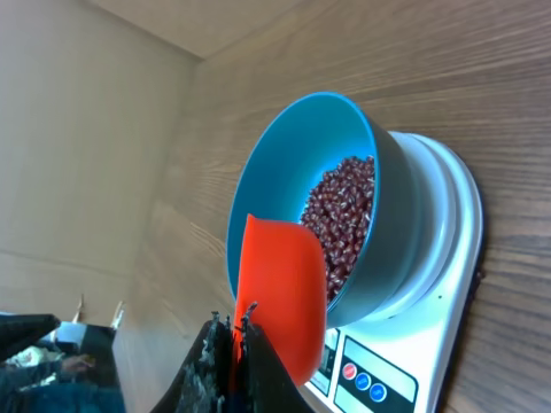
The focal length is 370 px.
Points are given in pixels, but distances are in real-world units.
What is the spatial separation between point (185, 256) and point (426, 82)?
19.96 inches

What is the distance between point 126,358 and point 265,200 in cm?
71.2

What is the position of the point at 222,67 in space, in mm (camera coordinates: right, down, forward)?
(-116, -302, 796)

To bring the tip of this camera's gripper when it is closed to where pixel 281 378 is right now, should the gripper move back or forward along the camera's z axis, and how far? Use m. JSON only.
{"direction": "back", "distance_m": 0.029}

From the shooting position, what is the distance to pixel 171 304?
686 millimetres

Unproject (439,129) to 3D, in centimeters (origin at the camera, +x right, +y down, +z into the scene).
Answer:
(12.7, -6.0, 30.1)

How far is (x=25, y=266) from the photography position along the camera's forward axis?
888 mm

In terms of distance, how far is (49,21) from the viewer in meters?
0.798

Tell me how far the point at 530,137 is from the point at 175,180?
746 mm

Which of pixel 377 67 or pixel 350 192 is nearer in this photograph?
pixel 350 192

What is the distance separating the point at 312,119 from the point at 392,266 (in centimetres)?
12.9

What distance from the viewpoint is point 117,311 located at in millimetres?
1005

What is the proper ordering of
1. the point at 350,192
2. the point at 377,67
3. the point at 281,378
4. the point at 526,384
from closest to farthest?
the point at 281,378 → the point at 526,384 → the point at 350,192 → the point at 377,67

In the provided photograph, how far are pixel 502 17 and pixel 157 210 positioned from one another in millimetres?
817

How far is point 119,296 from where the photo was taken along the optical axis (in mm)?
1000

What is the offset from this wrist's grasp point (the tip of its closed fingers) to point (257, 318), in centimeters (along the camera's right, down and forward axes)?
(0.3, -0.2, 1.4)

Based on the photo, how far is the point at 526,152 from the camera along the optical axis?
0.244 metres

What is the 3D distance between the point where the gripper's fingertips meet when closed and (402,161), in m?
0.162

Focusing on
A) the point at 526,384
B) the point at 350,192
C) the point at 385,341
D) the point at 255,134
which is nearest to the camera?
the point at 526,384

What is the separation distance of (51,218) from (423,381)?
0.932 m

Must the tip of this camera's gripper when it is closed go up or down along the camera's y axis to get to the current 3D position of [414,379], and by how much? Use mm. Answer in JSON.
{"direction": "down", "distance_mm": 73}

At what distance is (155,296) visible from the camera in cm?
77.9

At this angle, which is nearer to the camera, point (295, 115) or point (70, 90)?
point (295, 115)

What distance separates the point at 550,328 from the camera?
0.210 m

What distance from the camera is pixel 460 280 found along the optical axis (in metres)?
0.235

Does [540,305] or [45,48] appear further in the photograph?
[45,48]

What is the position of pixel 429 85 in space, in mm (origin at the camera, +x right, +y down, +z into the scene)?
(127, -100, 319)
